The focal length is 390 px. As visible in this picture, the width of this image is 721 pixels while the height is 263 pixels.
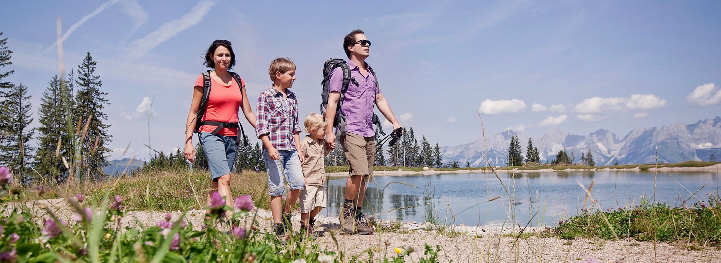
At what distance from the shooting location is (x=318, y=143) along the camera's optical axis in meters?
4.16

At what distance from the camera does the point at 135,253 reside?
1053 millimetres

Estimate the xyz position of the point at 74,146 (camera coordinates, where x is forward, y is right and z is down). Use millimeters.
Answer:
(1125, -827, 43)

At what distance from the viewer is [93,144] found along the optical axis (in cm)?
156

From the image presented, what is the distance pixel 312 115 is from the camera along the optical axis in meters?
4.20

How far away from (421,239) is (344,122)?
1524mm

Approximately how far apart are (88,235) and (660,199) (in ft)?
47.5

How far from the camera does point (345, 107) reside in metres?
4.23

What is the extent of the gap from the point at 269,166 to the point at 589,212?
14.8ft

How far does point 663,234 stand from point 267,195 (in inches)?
206

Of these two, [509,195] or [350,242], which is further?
[350,242]

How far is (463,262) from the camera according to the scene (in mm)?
2993

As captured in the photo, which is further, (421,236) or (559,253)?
(421,236)

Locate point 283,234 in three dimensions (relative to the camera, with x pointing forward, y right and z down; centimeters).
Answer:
(362, -72, 96)

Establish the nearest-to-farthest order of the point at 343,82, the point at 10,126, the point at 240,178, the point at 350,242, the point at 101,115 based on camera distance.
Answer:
the point at 350,242 < the point at 343,82 < the point at 240,178 < the point at 10,126 < the point at 101,115

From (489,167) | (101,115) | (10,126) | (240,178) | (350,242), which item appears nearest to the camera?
(489,167)

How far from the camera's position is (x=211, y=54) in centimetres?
375

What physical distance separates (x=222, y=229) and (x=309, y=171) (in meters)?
1.91

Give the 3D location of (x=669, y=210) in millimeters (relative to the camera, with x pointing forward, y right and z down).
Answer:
(4657, 3725, 954)

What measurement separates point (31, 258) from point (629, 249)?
4.34m

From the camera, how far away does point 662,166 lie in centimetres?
4735

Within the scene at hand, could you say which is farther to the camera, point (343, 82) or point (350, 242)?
point (343, 82)

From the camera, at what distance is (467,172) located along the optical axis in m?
54.4
